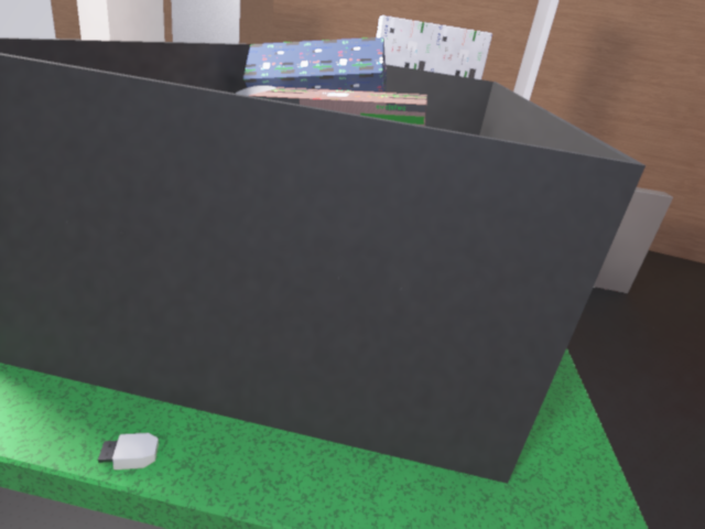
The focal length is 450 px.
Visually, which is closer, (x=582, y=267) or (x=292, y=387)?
(x=582, y=267)

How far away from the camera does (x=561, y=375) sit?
425 mm

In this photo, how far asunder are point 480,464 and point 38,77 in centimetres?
35.0

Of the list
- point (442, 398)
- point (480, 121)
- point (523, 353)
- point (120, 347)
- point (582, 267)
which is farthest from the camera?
point (480, 121)

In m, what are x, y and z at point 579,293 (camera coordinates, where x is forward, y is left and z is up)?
(0.242, -0.121, -0.016)

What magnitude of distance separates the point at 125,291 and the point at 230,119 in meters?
0.138

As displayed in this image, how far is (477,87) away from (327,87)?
0.272 m

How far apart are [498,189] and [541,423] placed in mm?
230

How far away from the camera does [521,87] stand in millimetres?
2384

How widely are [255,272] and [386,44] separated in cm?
64.6

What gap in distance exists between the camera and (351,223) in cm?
24.6

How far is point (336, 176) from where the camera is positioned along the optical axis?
0.777ft

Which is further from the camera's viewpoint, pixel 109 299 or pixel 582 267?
pixel 109 299

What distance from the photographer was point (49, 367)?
335 mm

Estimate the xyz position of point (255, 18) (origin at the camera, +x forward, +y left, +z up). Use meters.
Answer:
(2.315, 0.497, 1.256)

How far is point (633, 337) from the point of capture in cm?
236.6

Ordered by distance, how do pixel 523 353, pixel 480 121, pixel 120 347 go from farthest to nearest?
1. pixel 480 121
2. pixel 120 347
3. pixel 523 353

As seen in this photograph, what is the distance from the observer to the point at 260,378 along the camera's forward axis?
0.305 m

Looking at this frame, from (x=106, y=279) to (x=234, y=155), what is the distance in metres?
0.126

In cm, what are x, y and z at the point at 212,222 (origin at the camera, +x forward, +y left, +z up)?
(26.0, 8.1, 2.4)

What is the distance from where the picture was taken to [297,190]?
24.3 cm

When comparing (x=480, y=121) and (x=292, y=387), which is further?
(x=480, y=121)

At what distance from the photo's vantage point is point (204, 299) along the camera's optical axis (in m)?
0.285
